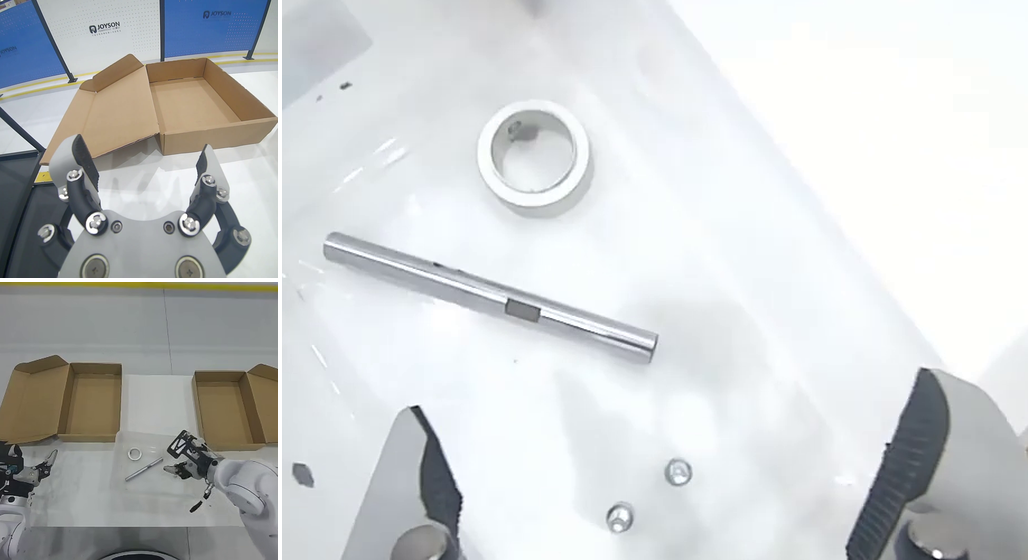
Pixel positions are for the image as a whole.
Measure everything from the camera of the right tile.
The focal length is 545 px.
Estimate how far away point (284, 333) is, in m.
0.23
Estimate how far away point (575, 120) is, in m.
0.24
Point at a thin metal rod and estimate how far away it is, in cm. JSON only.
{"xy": [490, 297], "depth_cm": 24.2}
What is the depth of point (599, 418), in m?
0.24
